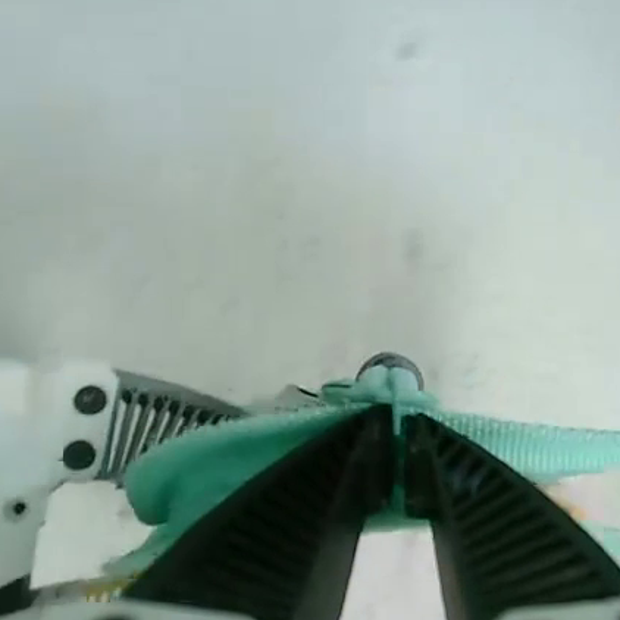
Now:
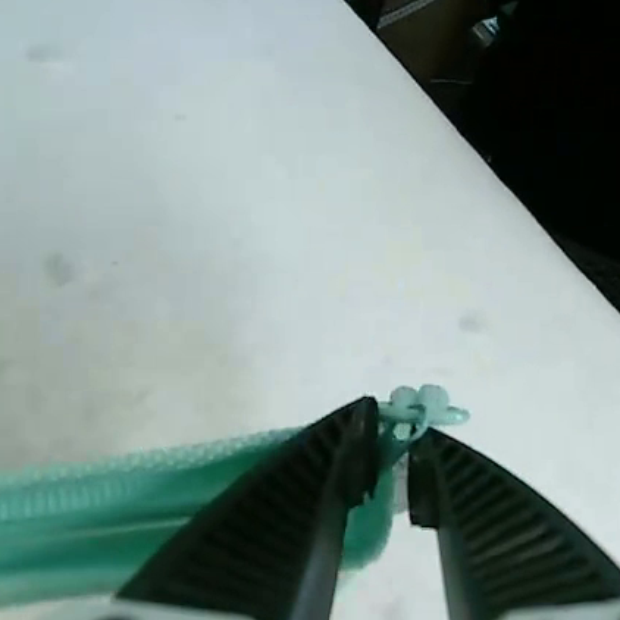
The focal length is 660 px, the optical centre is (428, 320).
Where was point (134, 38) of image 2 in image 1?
[536, 66]
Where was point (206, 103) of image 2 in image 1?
[585, 129]
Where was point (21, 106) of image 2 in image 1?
[446, 120]
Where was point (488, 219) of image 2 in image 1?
out of view
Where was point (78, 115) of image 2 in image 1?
[486, 132]
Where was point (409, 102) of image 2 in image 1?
out of view
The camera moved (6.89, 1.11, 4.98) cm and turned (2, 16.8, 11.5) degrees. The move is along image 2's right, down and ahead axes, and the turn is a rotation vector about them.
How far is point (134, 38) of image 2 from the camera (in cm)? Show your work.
In image 1: (536, 66)
Lens distortion: small
Without the rotation = (536, 66) rotated by (-2, -16.8, -11.5) degrees = (292, 94)
Shift in x = 292 − 134 = 158 px
Pixels from centre = 292 − 428 = -136 px
Depth = (focal length × move right − pixels from centre × move ahead) ÷ shift = (660 × 6.89 − (-136) × 4.98) ÷ 158 = (4547.4 − (-677.28)) ÷ 158 = 5224.68 ÷ 158 = 33.1 cm
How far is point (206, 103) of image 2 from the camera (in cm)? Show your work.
In image 1: (585, 129)
Lens distortion: small
Without the rotation = (585, 129) rotated by (-2, -16.8, -11.5) degrees = (352, 149)
Shift in x = 352 − 206 = 146 px
Pixels from centre = 352 − 428 = -76 px
Depth = (focal length × move right − pixels from centre × move ahead) ÷ shift = (660 × 6.89 − (-76) × 4.98) ÷ 146 = (4547.4 − (-378.48)) ÷ 146 = 4925.88 ÷ 146 = 33.7 cm
